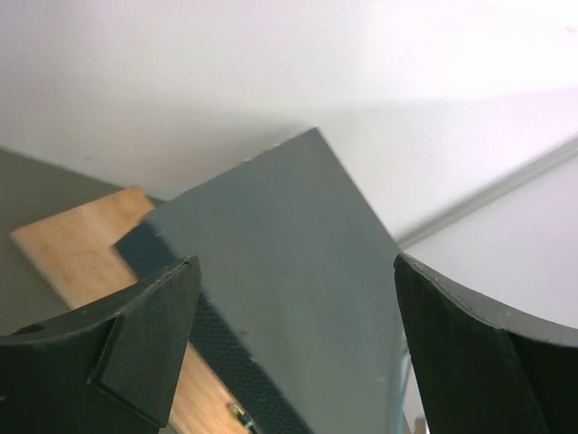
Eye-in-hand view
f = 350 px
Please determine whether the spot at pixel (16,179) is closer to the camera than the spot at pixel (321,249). no
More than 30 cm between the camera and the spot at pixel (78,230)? yes
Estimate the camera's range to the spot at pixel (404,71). approx. 57.6 cm
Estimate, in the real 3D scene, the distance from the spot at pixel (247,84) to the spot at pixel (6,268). approx. 40.0 cm
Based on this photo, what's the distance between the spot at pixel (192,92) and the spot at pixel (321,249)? approx. 30.6 cm
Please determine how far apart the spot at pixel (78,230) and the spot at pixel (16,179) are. approx. 11.0 cm
